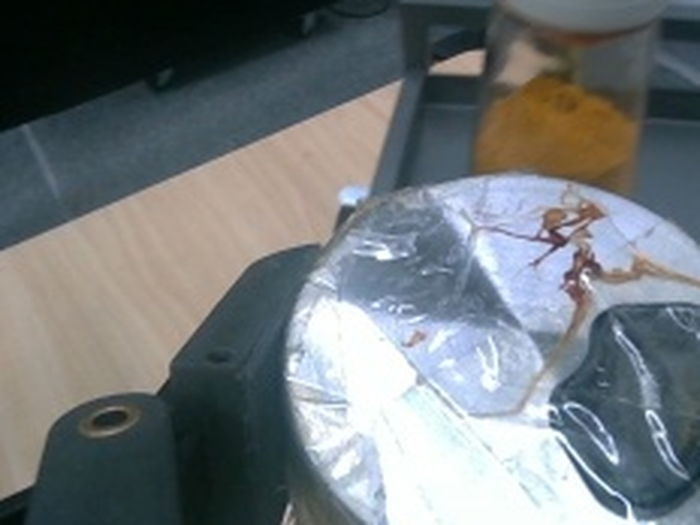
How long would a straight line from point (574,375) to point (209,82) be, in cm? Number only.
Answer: 173.3
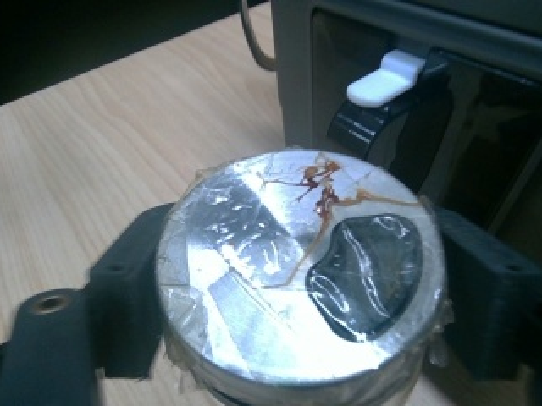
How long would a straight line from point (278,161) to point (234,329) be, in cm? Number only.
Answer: 4.1
